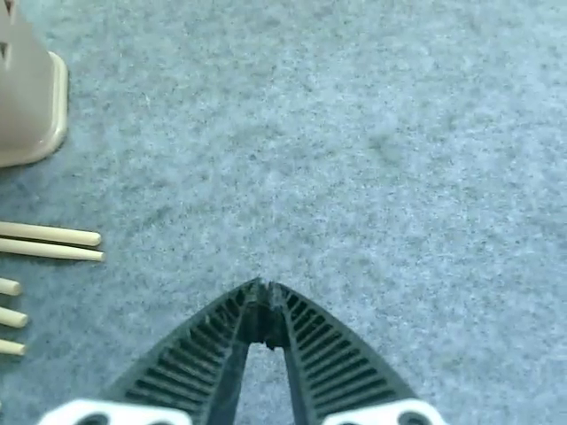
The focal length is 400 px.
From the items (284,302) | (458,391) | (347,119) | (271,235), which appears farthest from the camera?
(347,119)

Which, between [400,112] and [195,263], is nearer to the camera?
[195,263]

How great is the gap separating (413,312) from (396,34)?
0.539 ft

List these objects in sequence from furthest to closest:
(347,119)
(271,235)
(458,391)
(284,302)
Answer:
(347,119) → (271,235) → (458,391) → (284,302)

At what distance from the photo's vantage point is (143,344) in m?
0.16

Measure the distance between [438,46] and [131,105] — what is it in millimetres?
177

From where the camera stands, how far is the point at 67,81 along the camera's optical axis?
0.712 feet

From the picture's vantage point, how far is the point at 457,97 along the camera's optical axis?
218mm

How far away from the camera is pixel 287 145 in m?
0.20

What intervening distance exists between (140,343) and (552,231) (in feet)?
0.61

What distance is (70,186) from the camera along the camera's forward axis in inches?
7.46

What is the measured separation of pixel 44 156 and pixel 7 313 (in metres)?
0.08

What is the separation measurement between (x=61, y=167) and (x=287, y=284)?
12.4cm

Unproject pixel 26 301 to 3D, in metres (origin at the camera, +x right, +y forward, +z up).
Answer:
(-0.111, 0.166, -0.037)

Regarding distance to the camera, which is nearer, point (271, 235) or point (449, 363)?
point (449, 363)

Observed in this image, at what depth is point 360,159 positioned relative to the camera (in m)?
0.20

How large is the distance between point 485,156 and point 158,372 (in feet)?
0.60

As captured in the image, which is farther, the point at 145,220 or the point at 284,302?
the point at 145,220

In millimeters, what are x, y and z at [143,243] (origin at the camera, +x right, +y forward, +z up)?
(-67, 178, -13)

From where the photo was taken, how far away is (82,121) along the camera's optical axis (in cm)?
20.6

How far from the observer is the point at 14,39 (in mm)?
171

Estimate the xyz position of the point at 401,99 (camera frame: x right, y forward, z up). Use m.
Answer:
(0.058, 0.216, 0.061)

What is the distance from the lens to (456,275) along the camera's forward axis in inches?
6.86
